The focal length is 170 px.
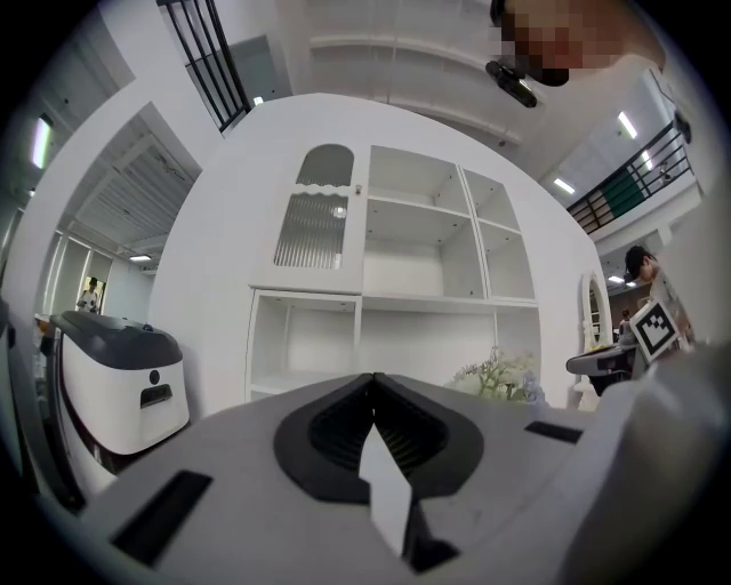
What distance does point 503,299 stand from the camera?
19.31 inches

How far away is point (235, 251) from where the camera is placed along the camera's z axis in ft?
1.99

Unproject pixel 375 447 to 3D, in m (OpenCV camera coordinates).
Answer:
(0.024, 0.535, 0.473)

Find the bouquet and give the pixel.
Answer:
[500,373]

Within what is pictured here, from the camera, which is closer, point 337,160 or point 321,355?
point 337,160

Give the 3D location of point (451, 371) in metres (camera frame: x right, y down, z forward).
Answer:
(0.365, 0.350, 0.671)

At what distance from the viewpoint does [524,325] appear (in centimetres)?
56.6

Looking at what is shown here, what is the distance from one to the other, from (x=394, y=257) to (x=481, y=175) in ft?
1.91

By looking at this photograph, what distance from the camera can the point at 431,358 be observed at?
0.68 metres

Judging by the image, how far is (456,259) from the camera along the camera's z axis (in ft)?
2.09

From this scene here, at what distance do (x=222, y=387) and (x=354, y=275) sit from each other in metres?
0.64

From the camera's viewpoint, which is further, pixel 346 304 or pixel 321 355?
pixel 321 355

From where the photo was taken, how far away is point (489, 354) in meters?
0.70

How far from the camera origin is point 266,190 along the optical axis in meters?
0.70

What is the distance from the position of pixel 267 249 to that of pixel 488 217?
1.01 metres

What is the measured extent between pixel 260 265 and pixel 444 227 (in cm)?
64.7

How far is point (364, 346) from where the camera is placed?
0.66 metres

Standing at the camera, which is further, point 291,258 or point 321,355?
point 321,355
